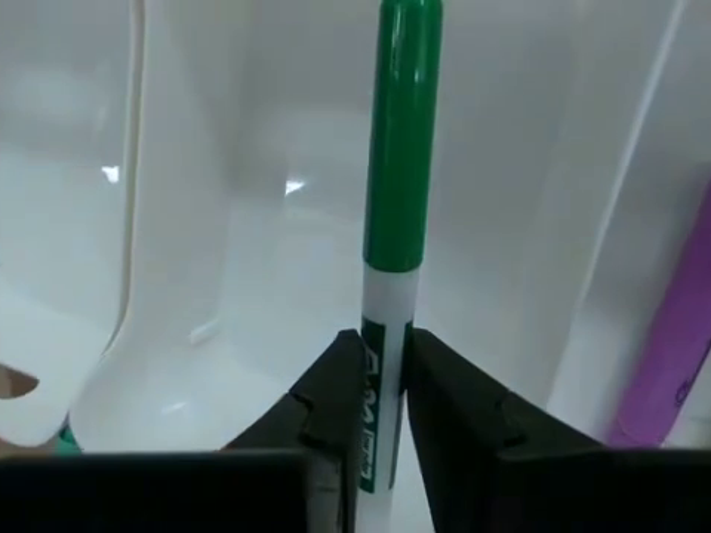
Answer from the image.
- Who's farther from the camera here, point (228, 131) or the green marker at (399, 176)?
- Point (228, 131)
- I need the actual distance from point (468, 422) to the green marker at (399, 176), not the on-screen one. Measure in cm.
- 4.4 centimetres
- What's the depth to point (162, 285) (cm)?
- 17.4 centimetres
